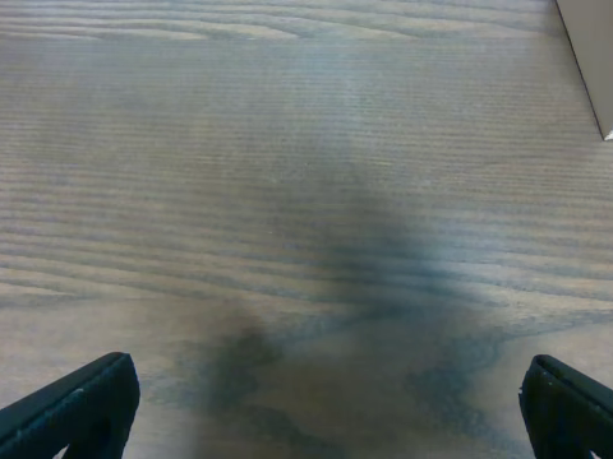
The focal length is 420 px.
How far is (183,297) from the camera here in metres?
0.192

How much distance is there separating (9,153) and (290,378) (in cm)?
20.7

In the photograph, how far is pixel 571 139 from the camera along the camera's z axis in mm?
215

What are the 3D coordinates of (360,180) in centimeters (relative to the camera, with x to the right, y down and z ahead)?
(2.8, -2.5, 21.4)

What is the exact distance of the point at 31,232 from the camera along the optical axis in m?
0.216

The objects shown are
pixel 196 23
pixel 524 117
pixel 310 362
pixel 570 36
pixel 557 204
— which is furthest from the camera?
pixel 196 23

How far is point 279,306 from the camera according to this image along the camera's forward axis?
186 mm

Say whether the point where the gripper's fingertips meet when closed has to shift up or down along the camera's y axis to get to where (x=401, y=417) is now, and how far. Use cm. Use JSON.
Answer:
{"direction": "down", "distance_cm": 4.0}

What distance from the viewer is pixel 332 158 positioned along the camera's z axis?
22.3 centimetres

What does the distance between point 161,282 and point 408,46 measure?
0.666ft

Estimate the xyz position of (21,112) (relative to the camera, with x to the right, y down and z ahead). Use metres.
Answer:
(-0.174, -0.071, 0.259)

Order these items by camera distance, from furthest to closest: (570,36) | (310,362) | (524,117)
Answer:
(570,36) > (524,117) > (310,362)

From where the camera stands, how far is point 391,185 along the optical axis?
8.32 inches

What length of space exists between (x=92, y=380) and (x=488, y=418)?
0.464ft

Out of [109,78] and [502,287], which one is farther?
[109,78]

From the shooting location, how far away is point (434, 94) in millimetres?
238

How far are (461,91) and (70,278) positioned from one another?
9.10 inches

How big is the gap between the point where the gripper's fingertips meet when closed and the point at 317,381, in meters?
0.079

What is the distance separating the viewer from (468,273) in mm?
185

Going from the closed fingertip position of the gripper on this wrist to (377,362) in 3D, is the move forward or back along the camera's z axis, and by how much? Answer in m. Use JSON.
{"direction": "forward", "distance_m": 0.075}

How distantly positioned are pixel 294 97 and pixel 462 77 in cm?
10.2

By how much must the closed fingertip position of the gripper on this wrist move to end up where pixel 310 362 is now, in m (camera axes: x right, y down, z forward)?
(-0.002, 0.022, 0.078)

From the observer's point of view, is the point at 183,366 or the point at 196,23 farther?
the point at 196,23

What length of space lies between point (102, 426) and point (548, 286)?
176 millimetres

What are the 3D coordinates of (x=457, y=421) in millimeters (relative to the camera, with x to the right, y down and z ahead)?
(59, 75, 157)

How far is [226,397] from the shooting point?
0.170 meters

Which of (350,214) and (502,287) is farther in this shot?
(350,214)
